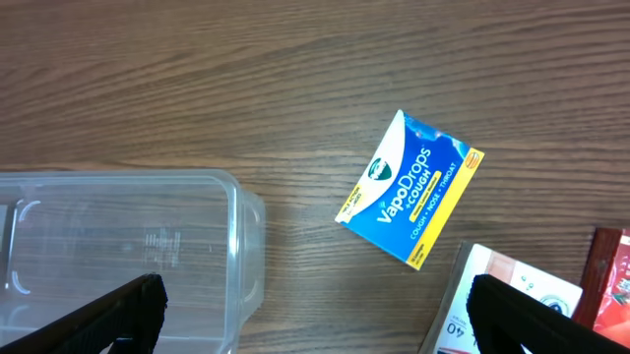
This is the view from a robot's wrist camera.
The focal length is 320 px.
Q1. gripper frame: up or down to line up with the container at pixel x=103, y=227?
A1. down

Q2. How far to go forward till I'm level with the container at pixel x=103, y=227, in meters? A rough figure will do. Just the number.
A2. 0.21

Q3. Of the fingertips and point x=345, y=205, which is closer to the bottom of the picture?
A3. the fingertips

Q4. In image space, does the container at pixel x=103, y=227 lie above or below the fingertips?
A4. above

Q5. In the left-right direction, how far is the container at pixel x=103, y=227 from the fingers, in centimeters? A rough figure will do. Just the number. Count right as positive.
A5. -23

